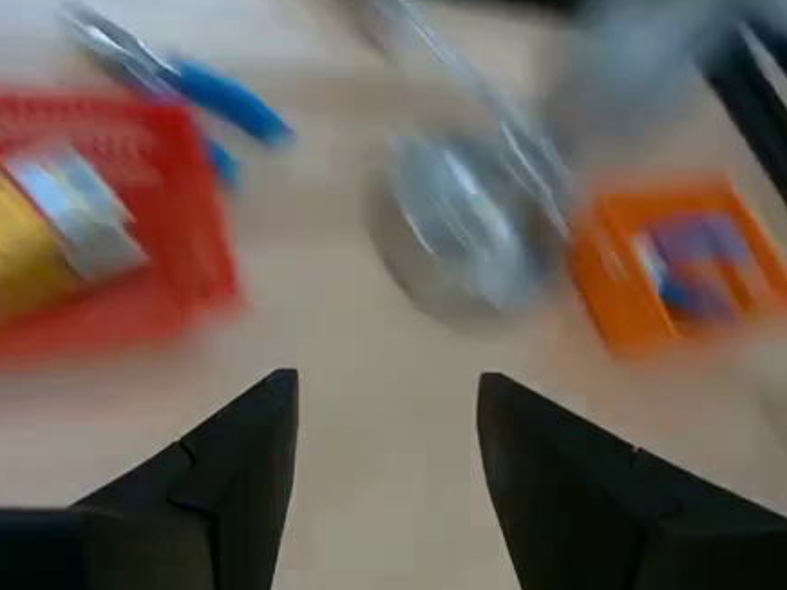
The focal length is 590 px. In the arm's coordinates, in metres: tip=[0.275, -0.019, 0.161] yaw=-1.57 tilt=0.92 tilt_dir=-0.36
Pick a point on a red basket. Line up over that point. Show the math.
Red basket: pixel (0, 234)
Where the gripper would land: (181, 515)
Offset right in the image ≈ -0.091 m
Offset up in the image ≈ 0.091 m
Image right, in the arm's axes = (cos(yaw), sin(yaw)) = (cos(-1.57), sin(-1.57)) = (0.001, -1.000)
Image up, in the arm's axes = (-sin(yaw), cos(yaw)) = (1.000, 0.001)
Move = offset right · image right + offset up · image up = -0.091 · (0.001, -1.000) + 0.091 · (1.000, 0.001) = (0.091, 0.091) m
New position = tip + move = (0.275, -0.019) + (0.091, 0.091) = (0.366, 0.072) m
Length of the move = √(0.091² + 0.091²) = 0.129 m
Lined up before the move (within 0.02 m)? 0.129 ≥ 0.02, so no
